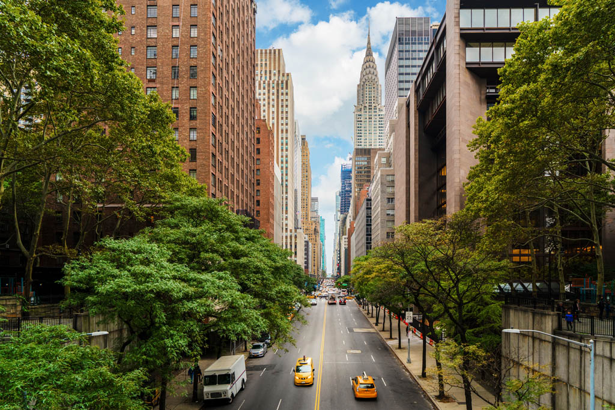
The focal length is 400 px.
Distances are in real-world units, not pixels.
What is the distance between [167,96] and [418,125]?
132 feet

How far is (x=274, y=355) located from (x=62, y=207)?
1212 inches

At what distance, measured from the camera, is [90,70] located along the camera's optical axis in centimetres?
1705

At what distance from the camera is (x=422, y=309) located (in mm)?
27828

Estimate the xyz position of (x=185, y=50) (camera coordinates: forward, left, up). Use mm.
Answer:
(55375, 16629, 21186)

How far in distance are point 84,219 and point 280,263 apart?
82.3 feet

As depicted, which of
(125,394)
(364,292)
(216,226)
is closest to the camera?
(125,394)

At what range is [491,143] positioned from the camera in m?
22.3

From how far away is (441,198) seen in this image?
61375 mm

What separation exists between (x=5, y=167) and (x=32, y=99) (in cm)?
531

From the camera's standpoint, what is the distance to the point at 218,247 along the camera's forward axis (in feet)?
79.6

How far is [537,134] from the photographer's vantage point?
18.6 m

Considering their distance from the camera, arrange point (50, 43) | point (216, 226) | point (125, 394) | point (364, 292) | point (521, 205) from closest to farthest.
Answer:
point (125, 394) < point (50, 43) < point (521, 205) < point (216, 226) < point (364, 292)

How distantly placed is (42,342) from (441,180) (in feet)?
192

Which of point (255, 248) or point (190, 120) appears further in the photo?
point (190, 120)

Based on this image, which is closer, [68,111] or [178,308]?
[178,308]

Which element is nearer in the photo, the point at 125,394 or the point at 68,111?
the point at 125,394

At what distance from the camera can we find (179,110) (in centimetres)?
5441

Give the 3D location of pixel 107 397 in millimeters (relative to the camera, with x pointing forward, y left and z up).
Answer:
(11391, 5633, -5405)

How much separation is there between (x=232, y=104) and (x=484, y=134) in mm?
51790

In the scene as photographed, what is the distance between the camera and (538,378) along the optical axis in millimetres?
17547

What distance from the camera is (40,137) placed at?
2369 cm

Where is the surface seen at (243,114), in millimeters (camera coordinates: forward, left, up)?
(79250, 12516, 17746)
